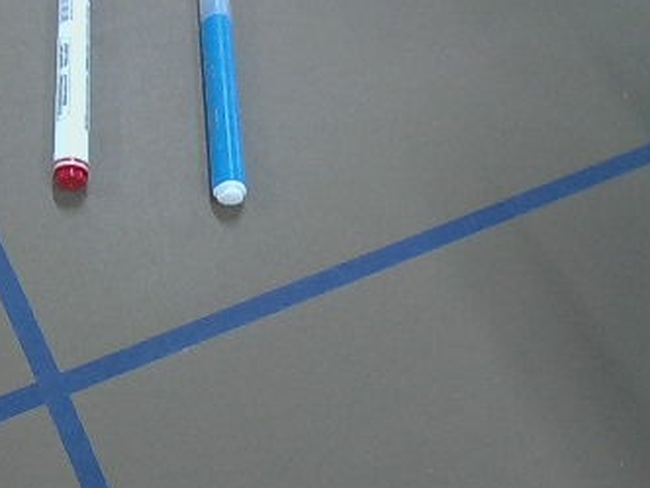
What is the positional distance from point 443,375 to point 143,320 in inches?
5.67

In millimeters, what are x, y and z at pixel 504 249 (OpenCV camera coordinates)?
(91, 4, 477)

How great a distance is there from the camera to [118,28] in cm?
48.0

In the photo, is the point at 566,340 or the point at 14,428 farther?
the point at 566,340

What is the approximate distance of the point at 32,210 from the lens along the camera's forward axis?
42.0 centimetres

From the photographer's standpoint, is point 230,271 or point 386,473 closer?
point 386,473

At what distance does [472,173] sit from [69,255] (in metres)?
0.216

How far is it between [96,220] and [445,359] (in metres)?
0.179

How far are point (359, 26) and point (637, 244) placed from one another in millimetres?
191

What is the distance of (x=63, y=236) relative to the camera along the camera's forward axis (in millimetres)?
418

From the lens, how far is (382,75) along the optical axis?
0.510 meters

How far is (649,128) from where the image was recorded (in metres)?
0.540

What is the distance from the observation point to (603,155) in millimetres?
523

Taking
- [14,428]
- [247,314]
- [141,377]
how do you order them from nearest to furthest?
[14,428], [141,377], [247,314]

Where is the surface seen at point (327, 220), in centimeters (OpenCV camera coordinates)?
(0.1, -1.2, 45.9)

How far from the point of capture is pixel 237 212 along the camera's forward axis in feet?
1.467

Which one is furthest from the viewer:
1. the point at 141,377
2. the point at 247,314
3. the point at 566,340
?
the point at 566,340

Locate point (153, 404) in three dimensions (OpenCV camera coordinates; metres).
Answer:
(-0.075, 0.071, 0.392)

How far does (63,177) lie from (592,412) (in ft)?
0.906

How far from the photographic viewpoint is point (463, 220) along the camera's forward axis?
18.86 inches

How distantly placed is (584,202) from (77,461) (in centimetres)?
29.9

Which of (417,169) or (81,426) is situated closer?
(81,426)

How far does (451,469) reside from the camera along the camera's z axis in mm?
414
